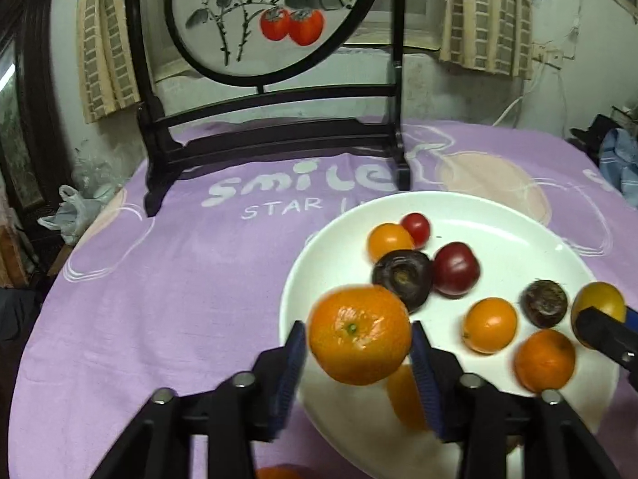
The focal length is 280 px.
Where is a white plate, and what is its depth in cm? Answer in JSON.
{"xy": [516, 251], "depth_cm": 23.6}
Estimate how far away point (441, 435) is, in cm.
6.4
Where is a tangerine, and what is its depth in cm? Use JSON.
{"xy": [359, 329], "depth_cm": 10.1}
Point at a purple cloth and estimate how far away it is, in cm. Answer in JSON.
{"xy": [172, 300], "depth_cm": 20.5}
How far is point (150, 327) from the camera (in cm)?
18.4
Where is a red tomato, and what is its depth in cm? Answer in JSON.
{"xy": [415, 224], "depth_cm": 22.9}
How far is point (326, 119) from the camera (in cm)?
33.8
